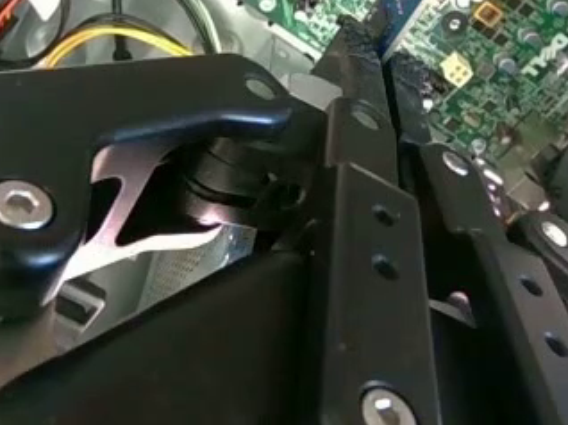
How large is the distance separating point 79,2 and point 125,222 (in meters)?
0.260

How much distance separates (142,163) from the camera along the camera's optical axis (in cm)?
9.7

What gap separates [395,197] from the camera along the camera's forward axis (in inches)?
3.87

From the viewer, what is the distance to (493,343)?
0.086 metres

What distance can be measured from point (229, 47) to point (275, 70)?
3.4cm

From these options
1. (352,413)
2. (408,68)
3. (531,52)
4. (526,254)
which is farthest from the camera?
(531,52)

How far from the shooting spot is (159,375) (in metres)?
0.068

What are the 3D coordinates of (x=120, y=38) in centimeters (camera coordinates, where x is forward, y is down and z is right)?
(33.9, -8.4, -7.9)

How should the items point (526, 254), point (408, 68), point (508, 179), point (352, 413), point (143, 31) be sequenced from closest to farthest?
1. point (352, 413)
2. point (526, 254)
3. point (408, 68)
4. point (143, 31)
5. point (508, 179)

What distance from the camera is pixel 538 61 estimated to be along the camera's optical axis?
329 millimetres

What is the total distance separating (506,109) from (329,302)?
0.298 m

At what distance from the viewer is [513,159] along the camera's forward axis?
35.6 cm

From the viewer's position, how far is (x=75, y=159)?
3.28 inches

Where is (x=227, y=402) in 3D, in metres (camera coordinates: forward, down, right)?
(0.069, 0.018, -0.005)

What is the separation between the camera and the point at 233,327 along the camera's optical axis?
0.077m

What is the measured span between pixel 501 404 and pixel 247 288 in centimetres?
3.1

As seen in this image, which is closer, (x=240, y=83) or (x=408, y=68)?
(x=240, y=83)

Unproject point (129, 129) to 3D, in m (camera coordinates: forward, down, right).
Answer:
(0.092, -0.011, -0.020)

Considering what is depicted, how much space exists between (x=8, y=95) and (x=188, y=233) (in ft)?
0.113

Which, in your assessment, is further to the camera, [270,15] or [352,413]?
[270,15]

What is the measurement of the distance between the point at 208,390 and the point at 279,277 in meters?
0.020

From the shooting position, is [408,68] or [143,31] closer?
[408,68]

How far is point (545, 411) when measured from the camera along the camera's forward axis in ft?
0.242
